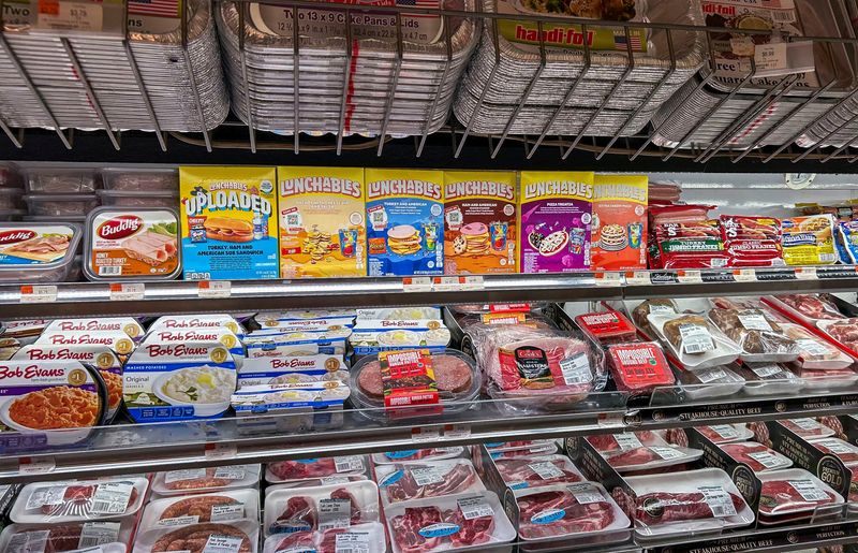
[request] I'd like the distance from the camera to the lunchables uploaded box seen at [228, 222]. In centimetres, please. Roughly is fine. Spell it out.
[reply] One hundred thirteen centimetres
[request] Is the red sausage package seen at [752, 241] at less than 60 centimetres from the camera? (yes/no)
[reply] No
[request] Depth of the plastic-wrapped meat tray seen at [78, 500] from the viewer in centimetres? Roughly is fine. Spell it out.
[reply] One hundred twenty-one centimetres
